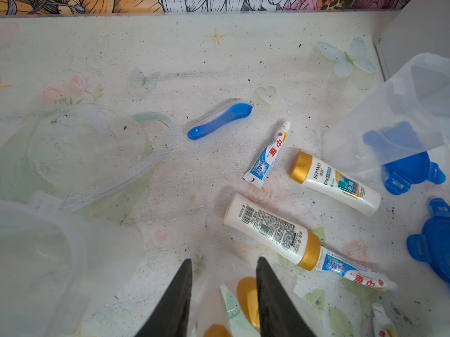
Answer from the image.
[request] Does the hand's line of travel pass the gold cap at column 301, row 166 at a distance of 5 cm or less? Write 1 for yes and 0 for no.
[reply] 0
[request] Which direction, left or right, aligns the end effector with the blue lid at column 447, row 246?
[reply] I'm going with right.
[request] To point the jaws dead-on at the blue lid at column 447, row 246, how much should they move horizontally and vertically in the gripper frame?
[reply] The gripper should go 29.8 cm right and 12.2 cm down.
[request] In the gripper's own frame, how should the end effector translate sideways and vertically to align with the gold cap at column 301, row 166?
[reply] In the gripper's frame, pointing the fingers straight at the gold cap at column 301, row 166 calls for a shift of 10.0 cm right and 3.0 cm down.
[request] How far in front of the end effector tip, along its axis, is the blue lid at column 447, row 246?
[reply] About 11.8 cm along the axis.
